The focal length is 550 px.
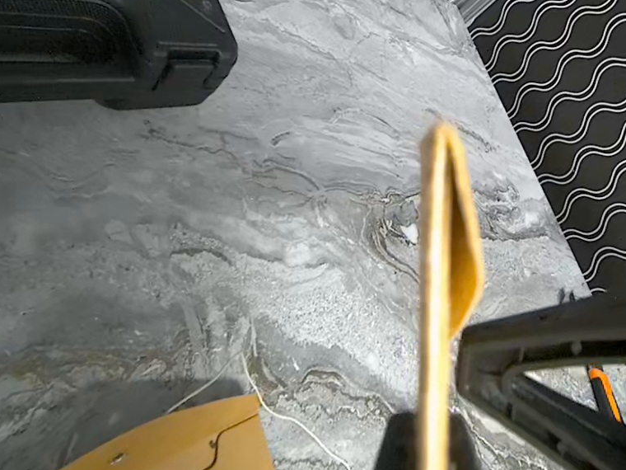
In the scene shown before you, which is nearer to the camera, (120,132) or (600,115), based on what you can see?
(120,132)

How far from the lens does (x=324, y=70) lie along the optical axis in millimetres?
516

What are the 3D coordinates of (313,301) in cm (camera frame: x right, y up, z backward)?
(0.4, -4.1, -41.2)

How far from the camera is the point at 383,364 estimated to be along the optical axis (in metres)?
0.43

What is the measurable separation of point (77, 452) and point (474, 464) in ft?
0.87

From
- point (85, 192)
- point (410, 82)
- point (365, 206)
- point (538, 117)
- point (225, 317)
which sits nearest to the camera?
point (85, 192)

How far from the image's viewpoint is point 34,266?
1.059ft

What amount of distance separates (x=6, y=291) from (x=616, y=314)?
0.28 metres

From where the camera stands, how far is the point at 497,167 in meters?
0.65

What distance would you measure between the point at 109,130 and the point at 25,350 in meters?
0.13

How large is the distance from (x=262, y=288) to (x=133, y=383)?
0.09 metres

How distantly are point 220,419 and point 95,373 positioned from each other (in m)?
0.07

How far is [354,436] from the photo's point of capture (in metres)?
0.39

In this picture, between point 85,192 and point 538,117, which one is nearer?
point 85,192

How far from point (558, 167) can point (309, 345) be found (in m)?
0.50

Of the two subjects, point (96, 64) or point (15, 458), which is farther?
point (96, 64)

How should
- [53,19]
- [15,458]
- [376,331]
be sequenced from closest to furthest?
[15,458] < [53,19] < [376,331]

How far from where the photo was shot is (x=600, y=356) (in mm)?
146

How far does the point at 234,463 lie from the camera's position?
0.34 metres

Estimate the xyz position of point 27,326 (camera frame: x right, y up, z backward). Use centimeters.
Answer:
(-13.1, -3.7, -31.3)

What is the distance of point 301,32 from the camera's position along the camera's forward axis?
517 mm

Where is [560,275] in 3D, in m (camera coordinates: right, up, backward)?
(0.296, -0.047, -0.630)

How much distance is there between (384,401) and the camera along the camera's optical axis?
41.6 centimetres
